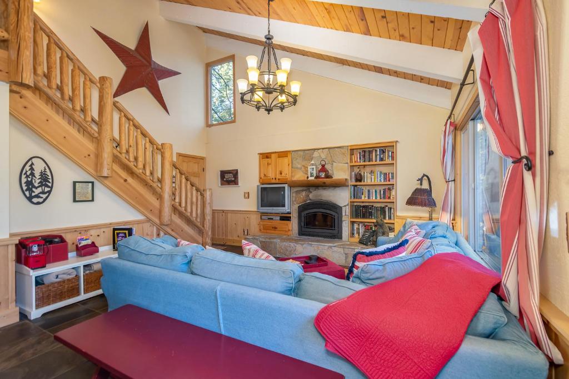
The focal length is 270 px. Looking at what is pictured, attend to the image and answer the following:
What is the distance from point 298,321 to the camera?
133cm

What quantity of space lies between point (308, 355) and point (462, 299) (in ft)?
2.40

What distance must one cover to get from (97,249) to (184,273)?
266 centimetres

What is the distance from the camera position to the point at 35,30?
126 inches

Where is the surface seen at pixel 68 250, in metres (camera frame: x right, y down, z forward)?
(-2.75, 0.78, 3.46)

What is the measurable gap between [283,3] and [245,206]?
4.21m

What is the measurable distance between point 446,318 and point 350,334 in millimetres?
376

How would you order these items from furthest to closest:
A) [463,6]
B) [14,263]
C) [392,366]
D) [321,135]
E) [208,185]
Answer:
[208,185], [321,135], [14,263], [463,6], [392,366]

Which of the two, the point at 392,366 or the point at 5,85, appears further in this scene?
the point at 5,85

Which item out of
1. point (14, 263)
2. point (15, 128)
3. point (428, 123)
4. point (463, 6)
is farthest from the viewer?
point (428, 123)

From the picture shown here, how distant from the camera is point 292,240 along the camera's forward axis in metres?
5.31

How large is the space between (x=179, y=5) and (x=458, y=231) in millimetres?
6407

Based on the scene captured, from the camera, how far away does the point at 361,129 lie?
521cm

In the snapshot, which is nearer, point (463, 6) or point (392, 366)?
point (392, 366)

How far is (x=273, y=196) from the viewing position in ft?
19.6

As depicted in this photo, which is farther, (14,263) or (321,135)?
(321,135)

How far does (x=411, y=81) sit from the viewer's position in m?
4.60

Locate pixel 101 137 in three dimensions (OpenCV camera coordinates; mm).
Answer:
(-2493, -711, 3715)

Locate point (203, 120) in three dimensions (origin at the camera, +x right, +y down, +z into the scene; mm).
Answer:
(-2072, -1780, 6992)

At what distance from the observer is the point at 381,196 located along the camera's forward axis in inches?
199

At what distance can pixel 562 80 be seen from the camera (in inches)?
39.7

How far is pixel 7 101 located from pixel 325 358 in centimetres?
373

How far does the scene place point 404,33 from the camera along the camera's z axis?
10.3ft
